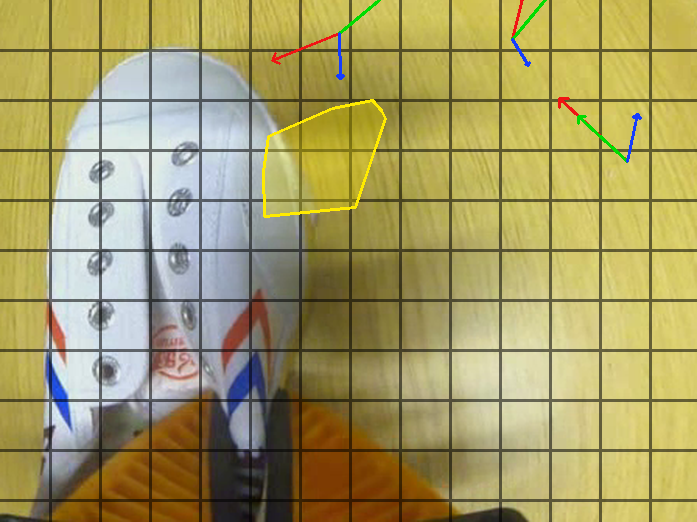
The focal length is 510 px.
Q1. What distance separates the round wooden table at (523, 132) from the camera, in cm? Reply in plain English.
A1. The camera sees the round wooden table at (523, 132) at a depth of 19.8 cm.

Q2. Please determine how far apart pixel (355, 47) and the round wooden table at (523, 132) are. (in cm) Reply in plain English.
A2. Measured in 3D, the distance from pixel (355, 47) to the round wooden table at (523, 132) is 8.7 cm.

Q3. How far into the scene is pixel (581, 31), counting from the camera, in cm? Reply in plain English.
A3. As far as I can tell, pixel (581, 31) is 21.0 cm from the camera.

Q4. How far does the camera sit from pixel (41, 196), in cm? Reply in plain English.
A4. The camera's distance to pixel (41, 196) comes out to 20.1 cm.

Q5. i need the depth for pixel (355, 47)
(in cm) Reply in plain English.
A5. Pixel (355, 47) is at a depth of 21.2 cm.

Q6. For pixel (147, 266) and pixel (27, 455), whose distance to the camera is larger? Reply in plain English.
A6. When pixel (147, 266) and pixel (27, 455) are compared by camera distance, the farther is pixel (27, 455).

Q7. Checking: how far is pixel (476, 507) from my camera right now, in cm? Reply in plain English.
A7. The z-distance from the camera to pixel (476, 507) is 16.6 cm.

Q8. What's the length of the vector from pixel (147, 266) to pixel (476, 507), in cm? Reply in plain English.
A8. The 3D distance between pixel (147, 266) and pixel (476, 507) comes to 15.2 cm.

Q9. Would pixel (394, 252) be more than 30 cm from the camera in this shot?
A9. no

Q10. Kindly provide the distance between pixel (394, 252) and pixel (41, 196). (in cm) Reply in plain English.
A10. Between pixel (394, 252) and pixel (41, 196), the distance is 15.9 cm.

